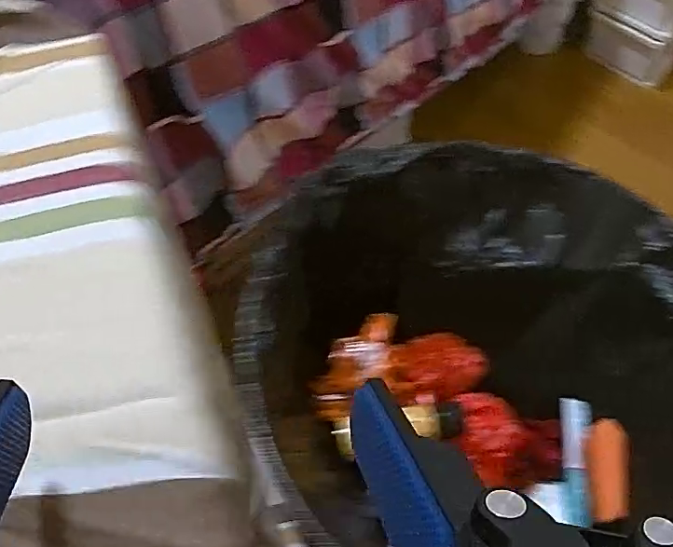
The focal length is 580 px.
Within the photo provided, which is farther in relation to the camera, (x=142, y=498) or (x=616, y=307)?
(x=616, y=307)

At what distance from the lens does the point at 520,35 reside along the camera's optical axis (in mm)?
1509

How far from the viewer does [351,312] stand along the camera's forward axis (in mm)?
335

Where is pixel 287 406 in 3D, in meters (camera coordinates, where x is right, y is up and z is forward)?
(-0.021, -0.061, 0.261)

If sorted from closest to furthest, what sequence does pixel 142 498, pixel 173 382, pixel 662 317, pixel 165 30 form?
pixel 142 498
pixel 173 382
pixel 662 317
pixel 165 30

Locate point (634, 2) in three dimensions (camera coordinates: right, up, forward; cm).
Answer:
(91.2, 73.7, 137.3)

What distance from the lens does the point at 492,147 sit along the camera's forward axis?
1.068 feet

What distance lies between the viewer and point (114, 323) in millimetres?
150

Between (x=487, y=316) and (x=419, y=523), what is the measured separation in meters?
0.270

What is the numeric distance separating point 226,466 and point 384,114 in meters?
0.751

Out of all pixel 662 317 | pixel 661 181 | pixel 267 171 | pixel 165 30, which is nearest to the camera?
pixel 662 317

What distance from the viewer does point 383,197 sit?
312 millimetres

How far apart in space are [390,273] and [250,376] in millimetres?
140

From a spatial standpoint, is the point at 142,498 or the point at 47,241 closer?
the point at 142,498

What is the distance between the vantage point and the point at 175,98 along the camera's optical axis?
1.628 feet

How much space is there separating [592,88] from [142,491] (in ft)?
5.422

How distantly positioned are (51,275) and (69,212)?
0.028 metres

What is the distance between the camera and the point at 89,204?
18.1cm

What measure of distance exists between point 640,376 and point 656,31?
1518mm

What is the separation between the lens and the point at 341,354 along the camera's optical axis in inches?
12.18

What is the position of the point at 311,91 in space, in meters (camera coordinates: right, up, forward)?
(-0.024, 0.212, 0.655)

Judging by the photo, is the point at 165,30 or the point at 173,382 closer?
the point at 173,382

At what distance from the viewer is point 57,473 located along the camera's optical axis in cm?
11.9
